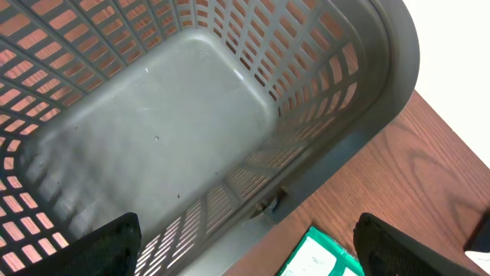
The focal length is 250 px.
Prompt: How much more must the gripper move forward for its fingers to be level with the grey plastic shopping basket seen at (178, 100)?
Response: approximately 33.0 centimeters

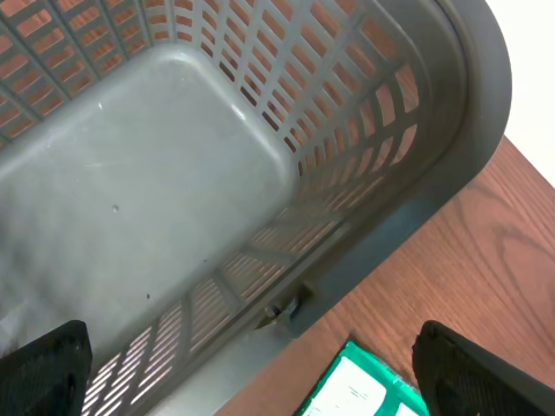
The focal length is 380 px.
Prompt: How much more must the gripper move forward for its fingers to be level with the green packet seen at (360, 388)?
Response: approximately 20.9 centimeters

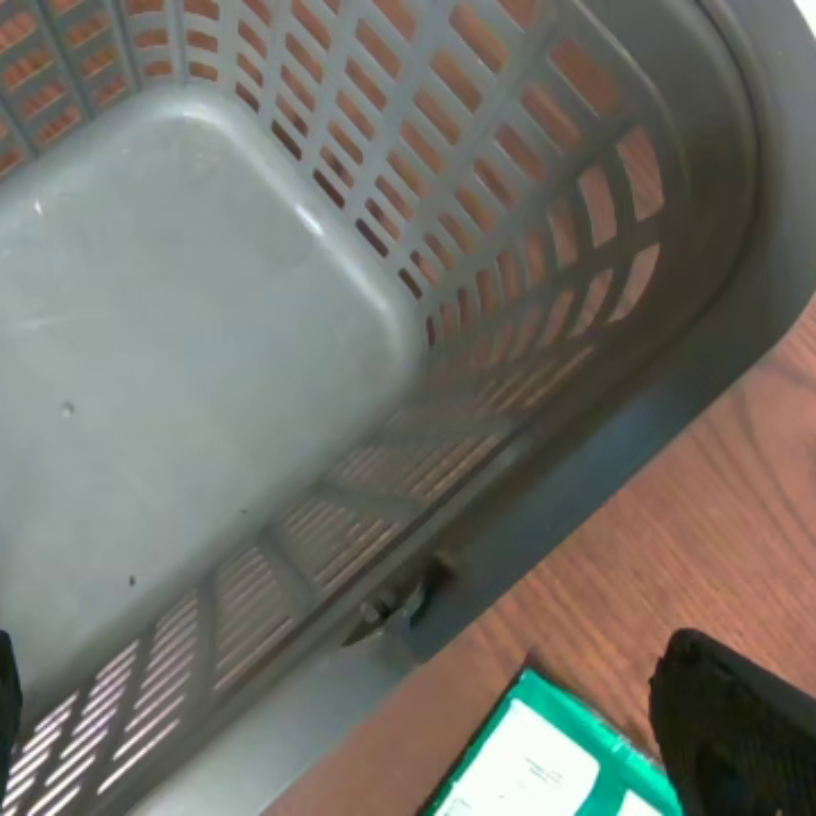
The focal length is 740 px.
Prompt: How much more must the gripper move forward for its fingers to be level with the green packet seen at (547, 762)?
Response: approximately 20.8 centimeters

